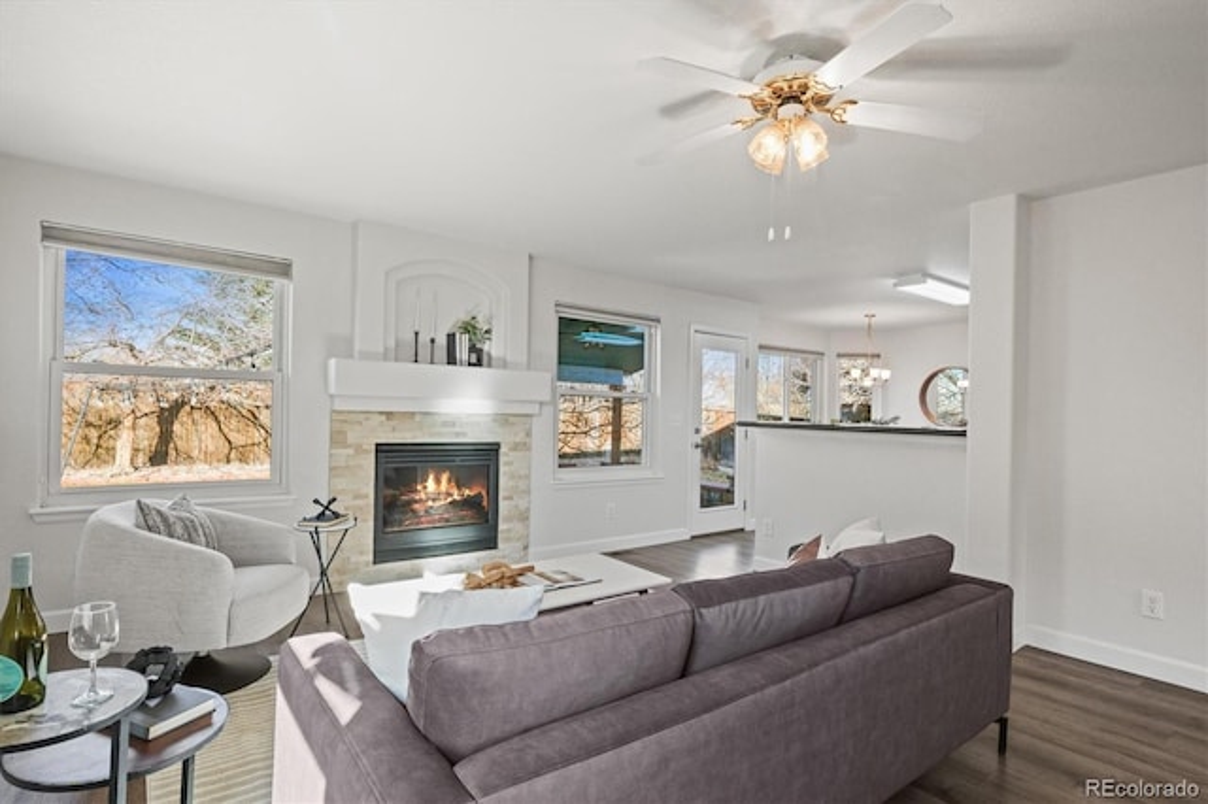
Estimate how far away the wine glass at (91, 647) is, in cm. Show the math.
Endpoints: (92, 602), (92, 706)
Physical size: about 23.1 cm
Size in the image = 706 - 602 = 104 px
Focal length: about 640 px
Distance = focal length * physical size / size in the image = 640 * 23.1 / 104 = 142.2 cm
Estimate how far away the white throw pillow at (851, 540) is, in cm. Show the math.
Endpoints: (818, 552), (885, 534)
Physical size: about 29.0 cm
Size in the image = sqrt((885 - 818)^2 + (552 - 534)^2) = 69 px
Distance = focal length * physical size / size in the image = 640 * 29.0 / 69 = 269.0 cm
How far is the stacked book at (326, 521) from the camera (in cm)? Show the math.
Endpoints: (296, 524), (355, 520)
Physical size: about 31.7 cm
Size in the image = sqrt((355 - 296)^2 + (524 - 520)^2) = 59 px
Distance = focal length * physical size / size in the image = 640 * 31.7 / 59 = 343.9 cm
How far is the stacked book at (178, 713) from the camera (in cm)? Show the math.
Endpoints: (129, 732), (214, 694)
Physical size: about 22.5 cm
Size in the image = sqrt((214 - 129)^2 + (732 - 694)^2) = 93 px
Distance = focal length * physical size / size in the image = 640 * 22.5 / 93 = 154.8 cm
